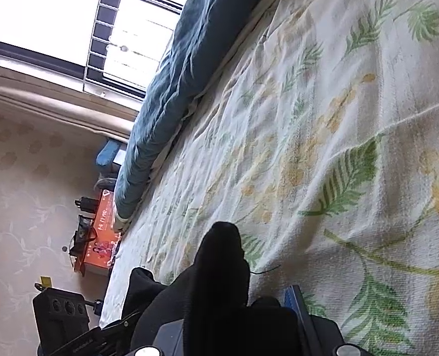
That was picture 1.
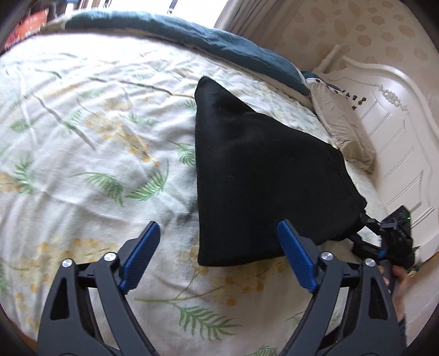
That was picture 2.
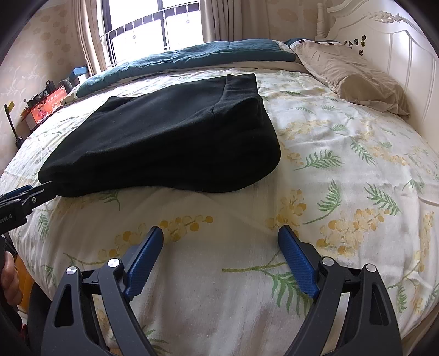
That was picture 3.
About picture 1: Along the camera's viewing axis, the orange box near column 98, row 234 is 1.9 metres out.
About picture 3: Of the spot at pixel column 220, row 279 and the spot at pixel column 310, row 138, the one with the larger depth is the spot at pixel column 310, row 138.
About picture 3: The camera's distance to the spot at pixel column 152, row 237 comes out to 0.1 metres.
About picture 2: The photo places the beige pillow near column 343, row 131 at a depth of 0.5 metres.
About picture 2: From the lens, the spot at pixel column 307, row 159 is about 0.2 metres away.
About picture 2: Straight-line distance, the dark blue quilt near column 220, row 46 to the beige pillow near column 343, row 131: 0.6 metres.
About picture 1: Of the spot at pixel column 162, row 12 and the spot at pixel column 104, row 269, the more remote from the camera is the spot at pixel column 104, row 269.
